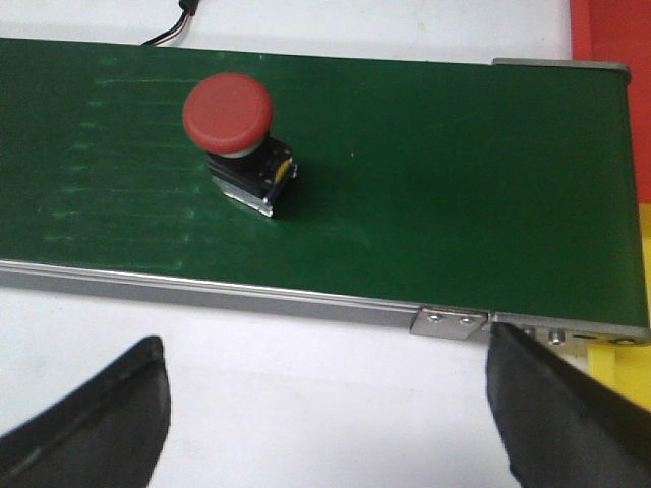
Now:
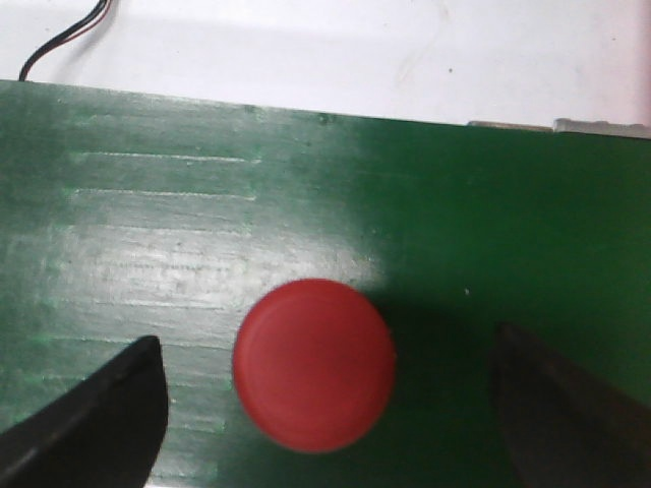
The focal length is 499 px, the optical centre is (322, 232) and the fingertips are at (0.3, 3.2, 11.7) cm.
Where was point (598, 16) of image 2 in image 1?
[531, 25]
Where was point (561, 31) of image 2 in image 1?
[505, 34]
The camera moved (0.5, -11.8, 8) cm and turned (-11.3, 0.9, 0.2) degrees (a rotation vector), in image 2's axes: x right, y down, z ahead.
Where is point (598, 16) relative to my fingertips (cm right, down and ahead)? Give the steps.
In image 1: (531, 25)
Lens distortion: small
With the camera's turn undone = (531, 25) rotated by (11.3, -0.9, -0.2) degrees = (544, -101)
Shift in y = -101 - 16 = -117 px
Pixels from centre = -101 - 232 = -333 px
Depth = (focal length * move down - pixels from centre * move ahead) / shift = (499 * (-11.8) - (-333) * 8) / (-117) = (-5888.2 - (-2664)) / (-117) = -3224.2 / (-117) = 27.6 cm
Right of the camera ≈ 15.1 cm
Down from the camera ≈ -11.8 cm
Offset = (right, down, depth) - fingertips = (15.1, -11.8, 27.6) - (0.3, 3.2, 11.7) = (14.8, -15.0, 15.9) cm
Between the fingers? no
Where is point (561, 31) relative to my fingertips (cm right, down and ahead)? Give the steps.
In image 1: (505, 34)
Lens distortion: small
With the camera's turn undone = (505, 34) rotated by (11.3, -0.9, -0.2) degrees = (514, -90)
Shift in y = -90 - 31 = -121 px
Pixels from centre = -90 - 232 = -322 px
Depth = (focal length * move down - pixels from centre * move ahead) / shift = (499 * (-11.8) - (-322) * 8) / (-121) = (-5888.2 - (-2576)) / (-121) = -3312.2 / (-121) = 27.4 cm
Right of the camera ≈ 13.0 cm
Down from the camera ≈ -10.9 cm
Offset = (right, down, depth) - fingertips = (13.0, -10.9, 27.4) - (0.3, 3.2, 11.7) = (12.7, -14.1, 15.7) cm
Between the fingers? no
